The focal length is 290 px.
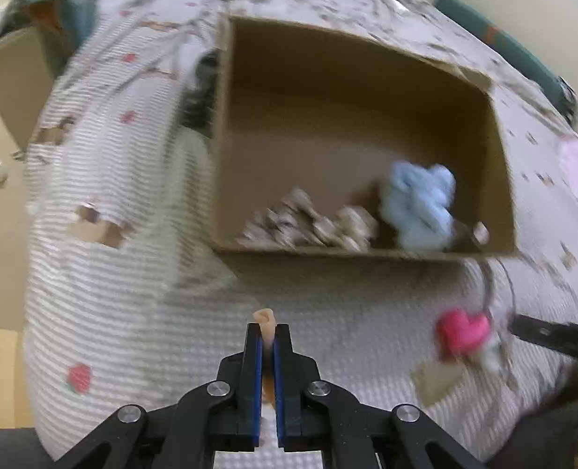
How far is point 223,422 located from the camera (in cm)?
6.0

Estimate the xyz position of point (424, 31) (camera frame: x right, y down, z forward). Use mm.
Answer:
(536, -793, 821)

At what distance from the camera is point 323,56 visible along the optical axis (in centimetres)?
23.6

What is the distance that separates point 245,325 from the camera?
0.217m

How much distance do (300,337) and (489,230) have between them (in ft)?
0.773

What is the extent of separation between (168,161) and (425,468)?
318mm

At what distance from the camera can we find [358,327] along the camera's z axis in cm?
23.8

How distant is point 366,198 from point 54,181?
364 millimetres

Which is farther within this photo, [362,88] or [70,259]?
[362,88]

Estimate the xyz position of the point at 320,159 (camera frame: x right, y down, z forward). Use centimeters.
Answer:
(3.4, -7.9, 29.7)

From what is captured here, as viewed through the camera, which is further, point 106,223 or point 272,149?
point 272,149

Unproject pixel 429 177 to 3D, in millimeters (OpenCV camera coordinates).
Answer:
(126, -52, 234)

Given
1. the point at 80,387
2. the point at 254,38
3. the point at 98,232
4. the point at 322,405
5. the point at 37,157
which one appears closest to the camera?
the point at 322,405

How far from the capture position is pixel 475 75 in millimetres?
269

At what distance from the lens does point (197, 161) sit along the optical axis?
11.39 inches

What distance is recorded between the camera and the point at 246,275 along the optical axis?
0.236 meters

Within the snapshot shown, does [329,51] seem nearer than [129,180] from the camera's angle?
Yes

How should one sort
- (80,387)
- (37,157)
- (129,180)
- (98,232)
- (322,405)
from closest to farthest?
1. (322,405)
2. (80,387)
3. (98,232)
4. (129,180)
5. (37,157)

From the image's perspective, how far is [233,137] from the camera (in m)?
0.280

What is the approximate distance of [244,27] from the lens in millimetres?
194

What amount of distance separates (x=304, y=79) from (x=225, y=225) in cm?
17.4

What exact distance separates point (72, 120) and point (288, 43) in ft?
1.073

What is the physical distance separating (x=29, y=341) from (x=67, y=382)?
67 millimetres
